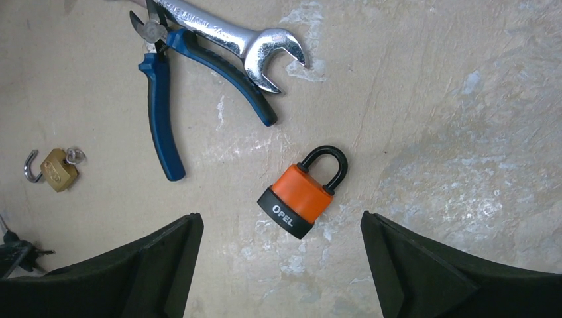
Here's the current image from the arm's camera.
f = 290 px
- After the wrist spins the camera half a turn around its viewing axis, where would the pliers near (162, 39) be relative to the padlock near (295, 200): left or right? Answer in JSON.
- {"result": "right"}
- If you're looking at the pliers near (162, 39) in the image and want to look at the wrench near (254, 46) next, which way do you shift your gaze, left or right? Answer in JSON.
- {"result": "right"}
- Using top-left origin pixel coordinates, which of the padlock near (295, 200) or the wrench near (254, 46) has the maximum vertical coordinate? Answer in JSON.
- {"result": "the padlock"}
